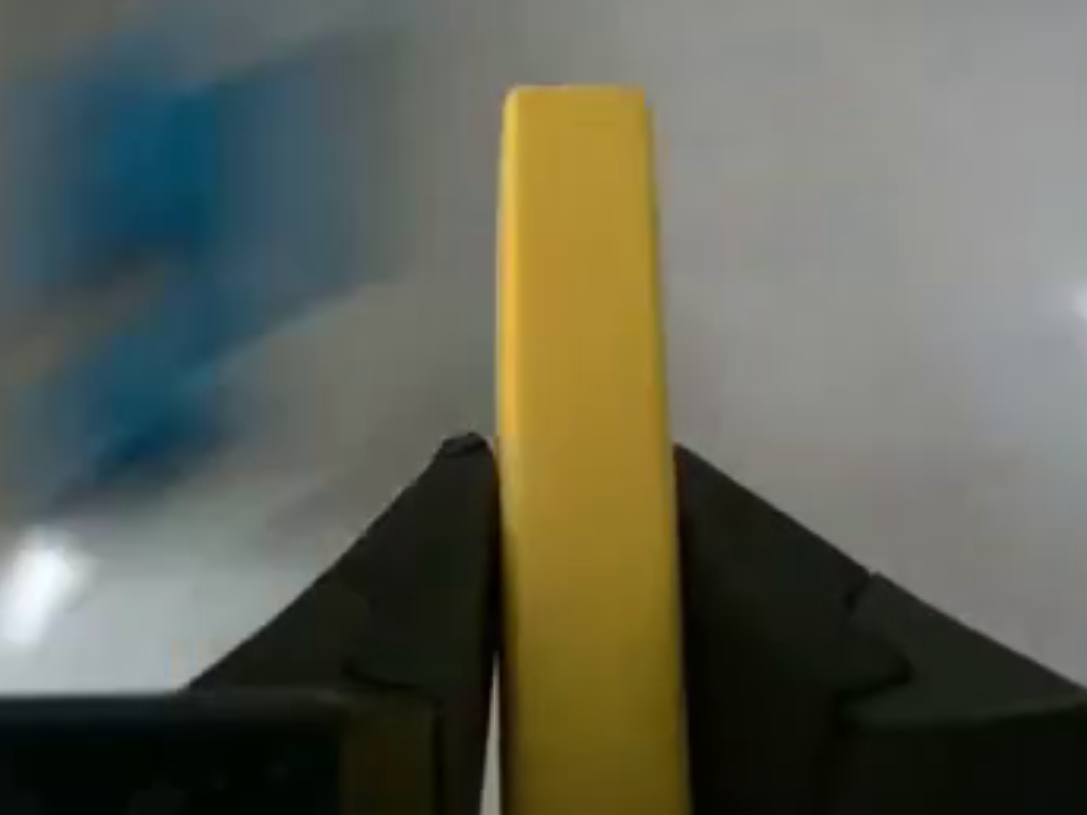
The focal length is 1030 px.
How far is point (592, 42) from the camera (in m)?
0.24
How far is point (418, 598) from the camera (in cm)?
7.0
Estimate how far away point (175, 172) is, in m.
0.28
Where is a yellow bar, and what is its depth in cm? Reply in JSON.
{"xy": [598, 807], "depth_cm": 7.4}
